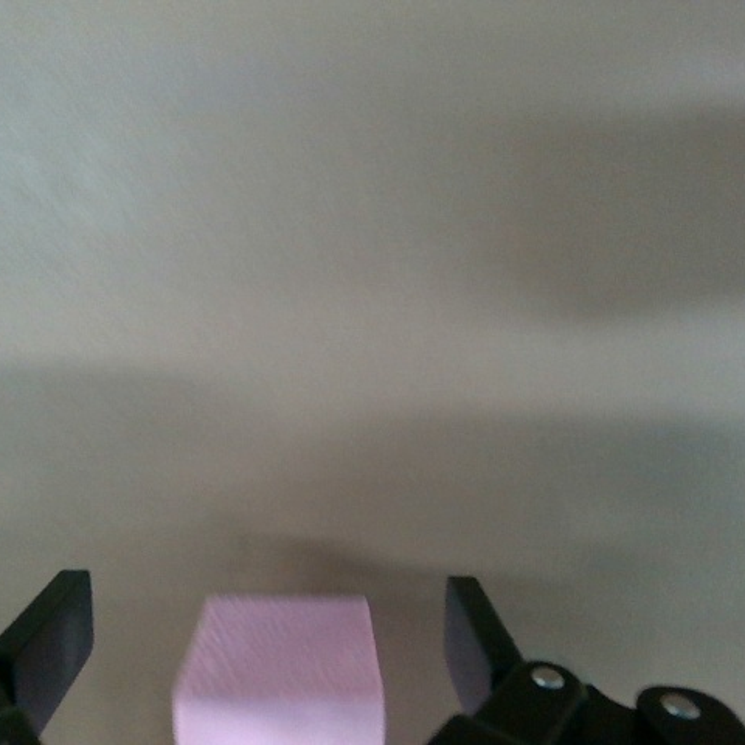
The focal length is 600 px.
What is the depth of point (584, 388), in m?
0.211
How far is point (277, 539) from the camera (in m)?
0.220
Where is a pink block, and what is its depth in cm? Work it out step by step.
Location: (280, 671)
Opposite edges: (182, 670), (379, 670)
Size in the image = 379 − 182 = 197 px
Actual size ≈ 5.4 cm
Distance = focal length × actual size / size in the image = 600 × 5.4 / 197 = 16.4 cm
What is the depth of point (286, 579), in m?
0.222
